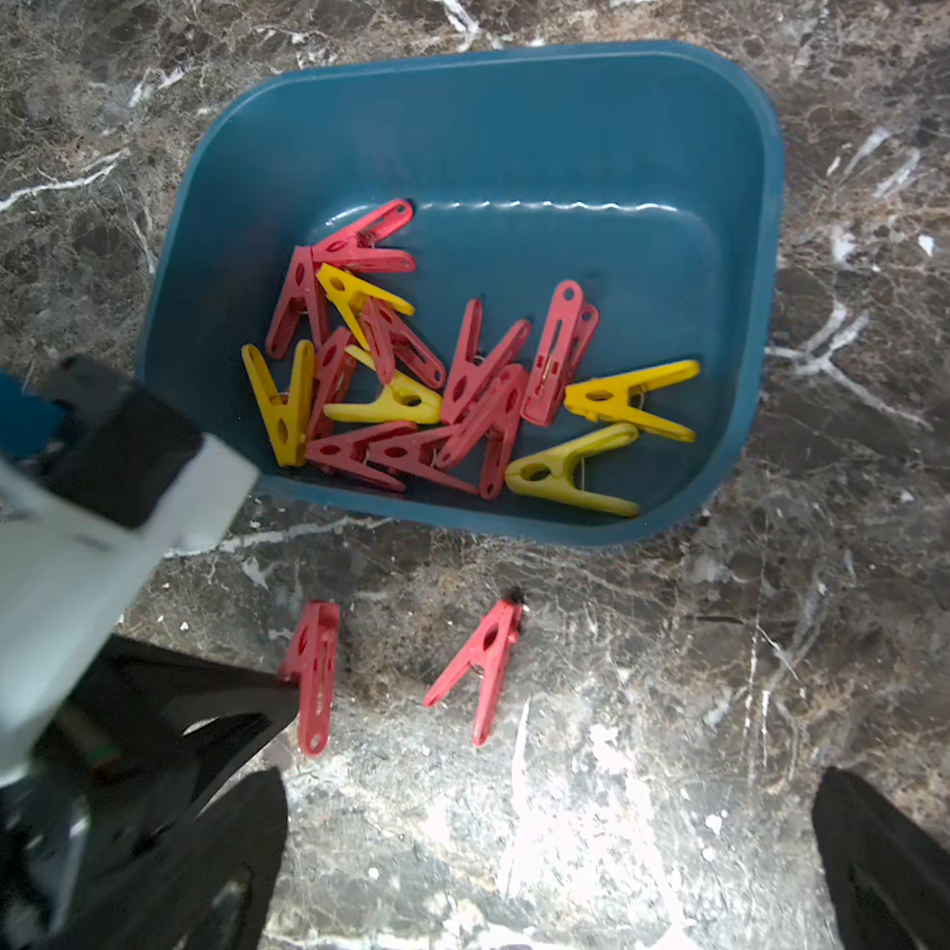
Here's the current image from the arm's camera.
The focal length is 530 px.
Prompt: Do we move right or left to line up with the red clothespin at (314,644)?
Response: Left.

Prompt: Given the gripper's current pointing direction, how far ahead of the fingertips is the red clothespin at (314,644)?
Response: 4.2 inches.

Prompt: aligned with the yellow clothespin at (541,473) within 0.89 inches?
Response: Yes.

Prompt: how much do we translate the arm in the plane normal to the approach direction to target the shallow teal-blue plastic storage box at (589,166)
Response: Right: 0.6 inches / up: 4.0 inches.

